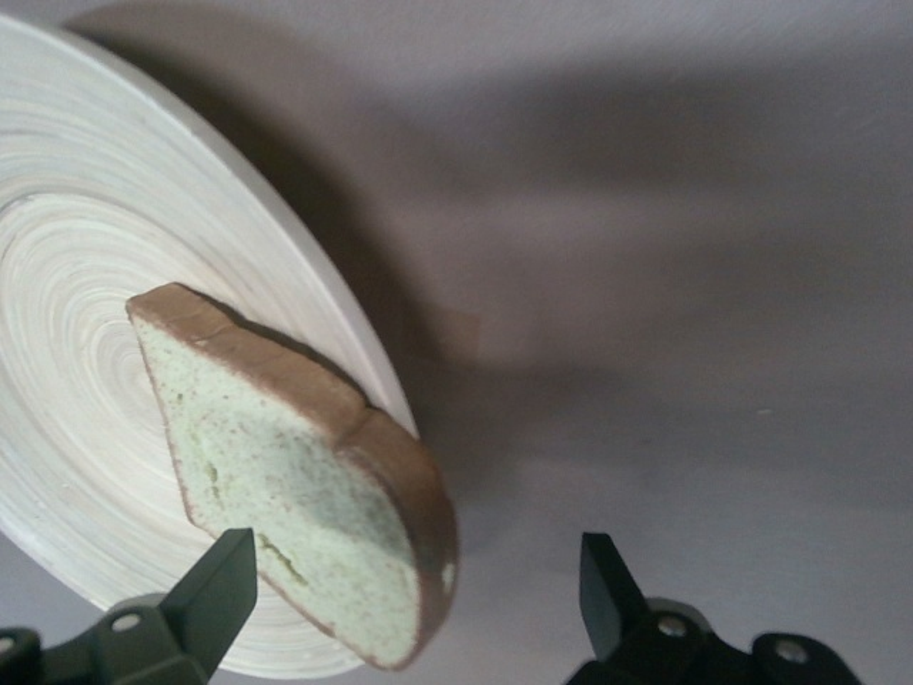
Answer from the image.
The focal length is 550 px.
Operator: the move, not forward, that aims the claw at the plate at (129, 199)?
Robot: left 4.1 inches / up 4.2 inches
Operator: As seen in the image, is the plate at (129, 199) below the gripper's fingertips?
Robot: no
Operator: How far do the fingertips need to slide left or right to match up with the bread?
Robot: left 1.7 inches
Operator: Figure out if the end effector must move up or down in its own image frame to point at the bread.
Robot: up
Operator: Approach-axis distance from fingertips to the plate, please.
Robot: approx. 1.7 inches
